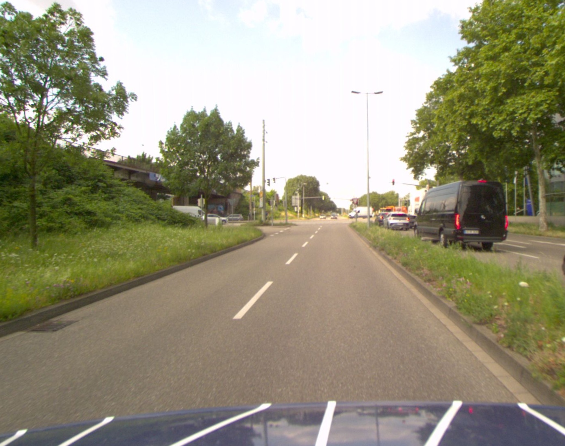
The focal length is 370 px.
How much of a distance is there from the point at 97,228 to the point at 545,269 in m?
18.2

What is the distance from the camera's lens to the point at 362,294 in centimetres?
777

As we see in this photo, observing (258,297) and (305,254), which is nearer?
(258,297)

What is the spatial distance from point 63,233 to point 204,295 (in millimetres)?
10633

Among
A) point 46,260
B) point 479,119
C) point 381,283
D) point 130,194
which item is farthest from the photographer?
point 130,194

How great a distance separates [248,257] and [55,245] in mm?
6393

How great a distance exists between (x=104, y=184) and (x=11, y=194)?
9219mm

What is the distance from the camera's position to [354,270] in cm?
1118

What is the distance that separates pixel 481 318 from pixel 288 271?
6866 millimetres

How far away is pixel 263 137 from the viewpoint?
1816 inches

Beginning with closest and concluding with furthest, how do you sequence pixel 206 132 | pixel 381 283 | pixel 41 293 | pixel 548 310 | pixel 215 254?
pixel 548 310 → pixel 41 293 → pixel 381 283 → pixel 215 254 → pixel 206 132

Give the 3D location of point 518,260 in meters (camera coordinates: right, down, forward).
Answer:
(7.91, 1.27, 11.38)

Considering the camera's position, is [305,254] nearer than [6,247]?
No

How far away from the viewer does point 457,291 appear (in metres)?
6.05

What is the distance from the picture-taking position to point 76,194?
21308 mm

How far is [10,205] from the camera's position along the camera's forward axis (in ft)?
52.6

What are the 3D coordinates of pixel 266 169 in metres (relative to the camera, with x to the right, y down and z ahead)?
(-1.51, -6.57, 46.25)

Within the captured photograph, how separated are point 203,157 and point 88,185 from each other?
8.44 meters

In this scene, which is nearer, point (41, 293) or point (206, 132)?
point (41, 293)

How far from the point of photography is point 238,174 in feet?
89.6

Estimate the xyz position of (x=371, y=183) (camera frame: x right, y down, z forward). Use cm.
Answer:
(614, -267, 2409)

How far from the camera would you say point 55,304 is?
6.95 metres

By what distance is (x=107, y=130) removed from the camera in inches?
511
